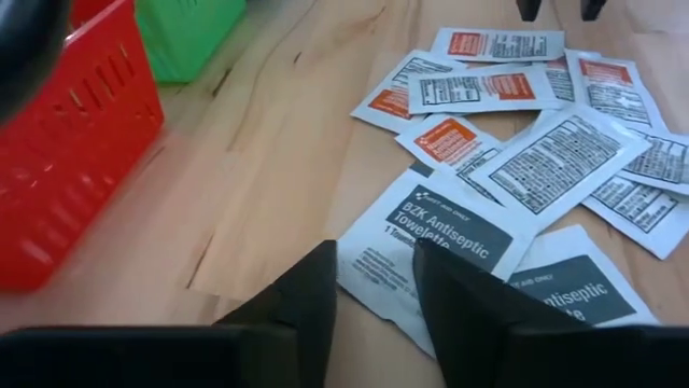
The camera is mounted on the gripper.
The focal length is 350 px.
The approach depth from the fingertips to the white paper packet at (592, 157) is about 1.9 centimeters.
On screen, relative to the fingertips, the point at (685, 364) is lower.
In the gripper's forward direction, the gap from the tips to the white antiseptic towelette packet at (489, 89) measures 5.4 centimeters.
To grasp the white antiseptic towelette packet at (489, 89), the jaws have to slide right.
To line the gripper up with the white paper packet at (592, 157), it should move 7.4 centimeters to the right and 2.8 centimeters up.
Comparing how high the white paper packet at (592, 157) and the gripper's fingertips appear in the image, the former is higher.
